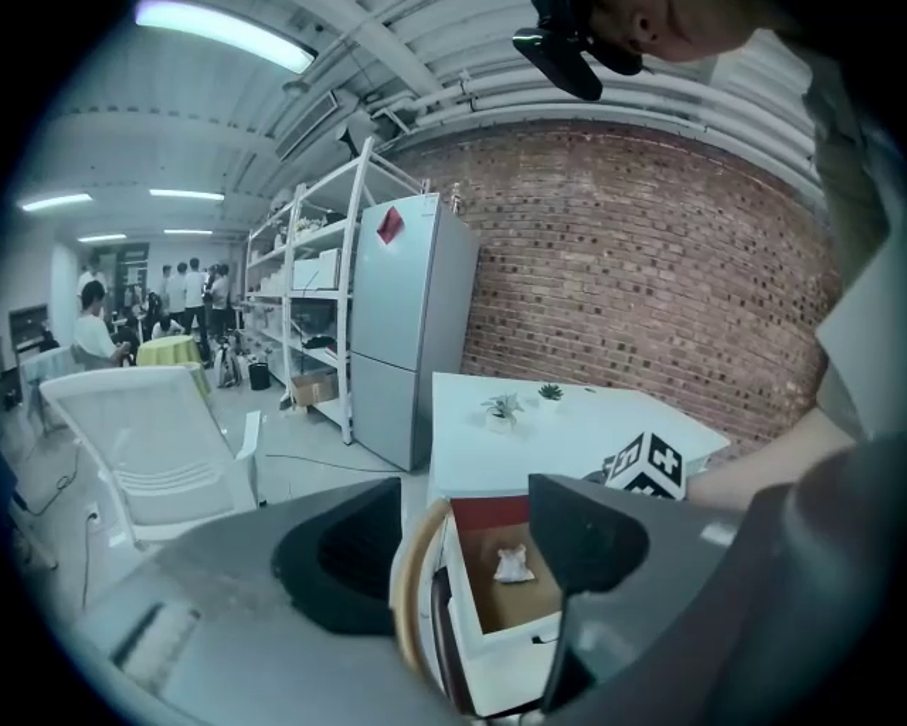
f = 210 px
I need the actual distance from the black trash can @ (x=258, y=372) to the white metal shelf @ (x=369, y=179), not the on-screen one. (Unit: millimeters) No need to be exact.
2033
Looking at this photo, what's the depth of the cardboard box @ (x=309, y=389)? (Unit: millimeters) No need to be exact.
1362
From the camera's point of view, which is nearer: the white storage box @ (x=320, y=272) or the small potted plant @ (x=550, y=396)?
small potted plant
